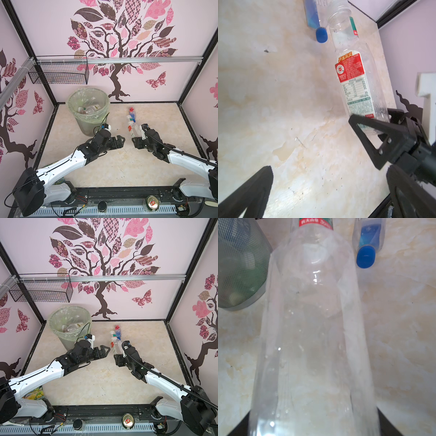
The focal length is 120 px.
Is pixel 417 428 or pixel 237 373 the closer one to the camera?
pixel 417 428

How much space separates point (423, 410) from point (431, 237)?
268mm

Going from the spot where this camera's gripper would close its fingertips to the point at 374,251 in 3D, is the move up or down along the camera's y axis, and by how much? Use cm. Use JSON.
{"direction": "up", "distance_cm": 16.8}

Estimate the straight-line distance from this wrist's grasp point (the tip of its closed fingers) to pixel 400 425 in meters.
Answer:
0.14

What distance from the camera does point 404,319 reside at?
20.4cm

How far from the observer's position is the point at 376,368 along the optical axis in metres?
0.19

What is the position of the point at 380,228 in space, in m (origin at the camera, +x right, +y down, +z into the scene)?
(0.095, -0.165, 0.223)

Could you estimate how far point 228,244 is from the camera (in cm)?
18.8

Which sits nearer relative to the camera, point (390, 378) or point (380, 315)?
point (390, 378)

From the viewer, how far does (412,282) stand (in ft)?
0.72

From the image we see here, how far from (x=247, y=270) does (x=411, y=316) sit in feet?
1.02

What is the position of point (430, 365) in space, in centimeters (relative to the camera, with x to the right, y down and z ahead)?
(13.5, 4.7, 17.9)

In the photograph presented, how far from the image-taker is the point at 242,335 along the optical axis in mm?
263

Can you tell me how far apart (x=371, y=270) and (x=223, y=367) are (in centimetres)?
36.3

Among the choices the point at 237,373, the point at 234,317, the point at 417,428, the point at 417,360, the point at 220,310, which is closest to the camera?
the point at 417,428

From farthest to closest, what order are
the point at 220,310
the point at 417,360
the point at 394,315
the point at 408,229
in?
the point at 220,310
the point at 408,229
the point at 394,315
the point at 417,360

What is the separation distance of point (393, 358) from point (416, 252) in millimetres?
189

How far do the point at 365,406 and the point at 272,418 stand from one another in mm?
51

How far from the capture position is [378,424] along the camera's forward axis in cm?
6.3

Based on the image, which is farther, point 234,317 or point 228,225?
point 234,317

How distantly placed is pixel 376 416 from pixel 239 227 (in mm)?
307

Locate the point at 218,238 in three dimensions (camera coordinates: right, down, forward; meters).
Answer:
(-0.174, -0.134, 0.173)

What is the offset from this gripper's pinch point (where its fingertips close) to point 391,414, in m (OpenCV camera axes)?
(0.092, 0.058, 0.074)

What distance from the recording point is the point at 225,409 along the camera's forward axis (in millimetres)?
216

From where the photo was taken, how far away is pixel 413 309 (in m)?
0.20

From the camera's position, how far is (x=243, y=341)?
257mm

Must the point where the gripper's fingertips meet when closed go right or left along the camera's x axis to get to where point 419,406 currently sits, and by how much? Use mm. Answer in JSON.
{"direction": "right", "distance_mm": 123}
